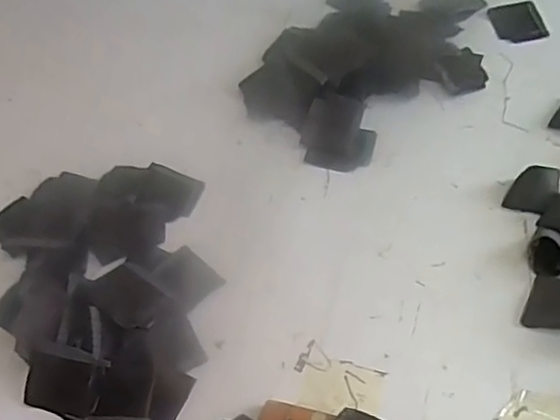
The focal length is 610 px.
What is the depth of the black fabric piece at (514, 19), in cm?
60.4
